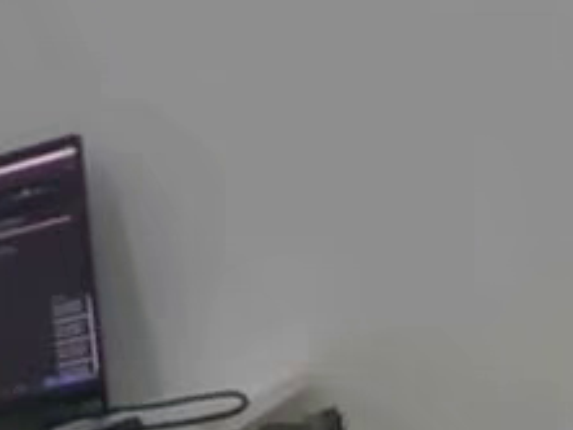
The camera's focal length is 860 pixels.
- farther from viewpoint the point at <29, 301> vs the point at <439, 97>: point at <29, 301>
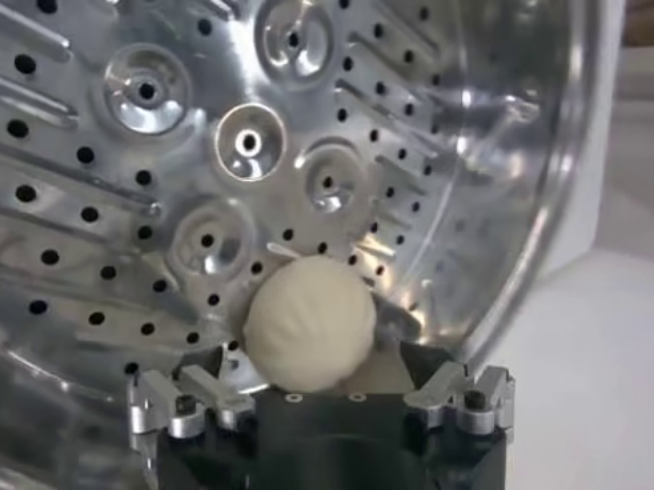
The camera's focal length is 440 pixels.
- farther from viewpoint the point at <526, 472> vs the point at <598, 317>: point at <598, 317>
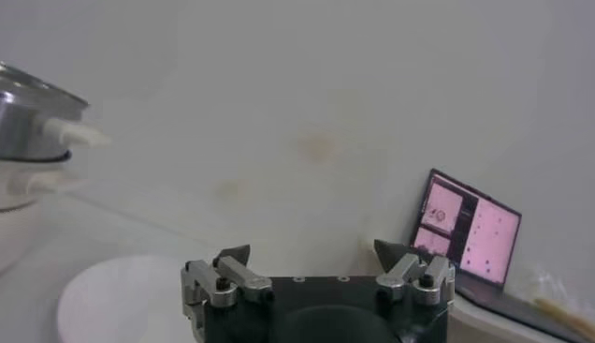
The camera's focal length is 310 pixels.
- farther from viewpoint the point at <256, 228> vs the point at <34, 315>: point at <256, 228>
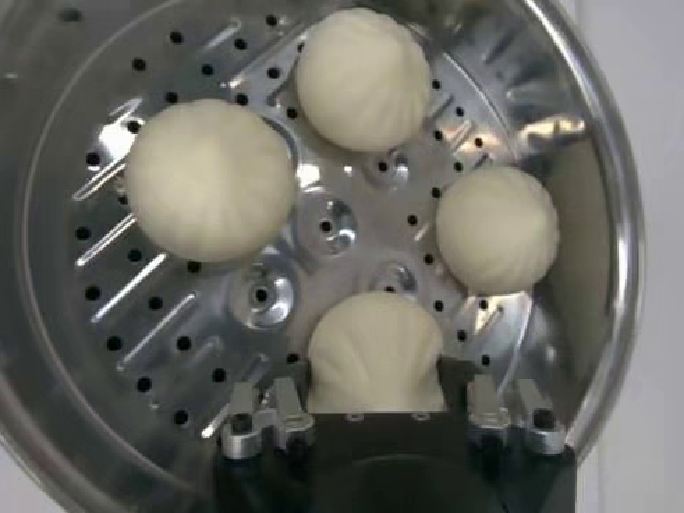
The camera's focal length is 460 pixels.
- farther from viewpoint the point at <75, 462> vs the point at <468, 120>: point at <468, 120>
